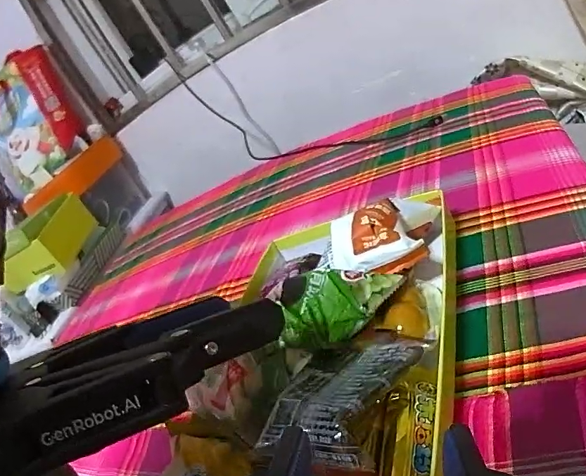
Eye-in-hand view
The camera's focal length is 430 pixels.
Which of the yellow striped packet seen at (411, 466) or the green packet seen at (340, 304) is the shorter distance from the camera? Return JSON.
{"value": "yellow striped packet"}
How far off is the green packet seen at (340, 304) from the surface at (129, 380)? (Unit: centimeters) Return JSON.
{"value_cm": 12.2}
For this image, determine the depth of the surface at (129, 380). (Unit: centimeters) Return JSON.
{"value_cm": 11.3}
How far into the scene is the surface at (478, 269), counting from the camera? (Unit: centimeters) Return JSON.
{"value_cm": 25.7}
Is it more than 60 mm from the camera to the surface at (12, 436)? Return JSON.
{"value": true}
